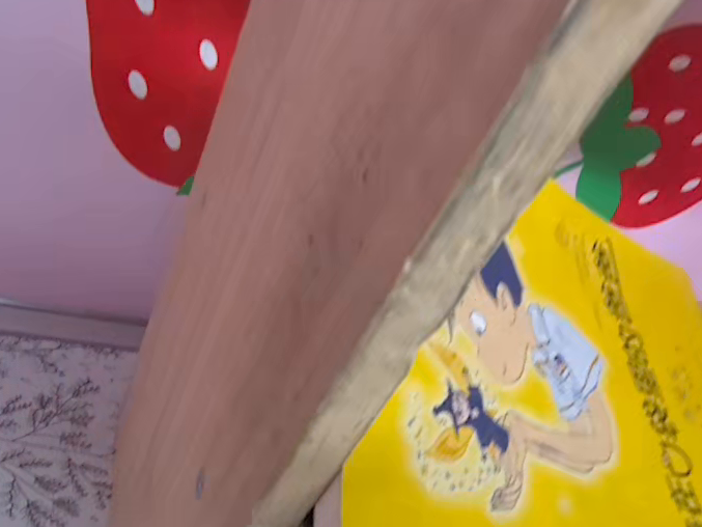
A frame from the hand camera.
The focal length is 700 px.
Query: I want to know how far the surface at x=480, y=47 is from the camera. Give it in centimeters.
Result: 11 centimeters
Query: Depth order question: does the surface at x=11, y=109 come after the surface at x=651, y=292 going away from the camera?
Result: Yes
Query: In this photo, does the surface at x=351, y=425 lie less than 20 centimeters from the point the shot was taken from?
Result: Yes
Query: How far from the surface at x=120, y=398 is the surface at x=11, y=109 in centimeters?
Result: 18 centimeters
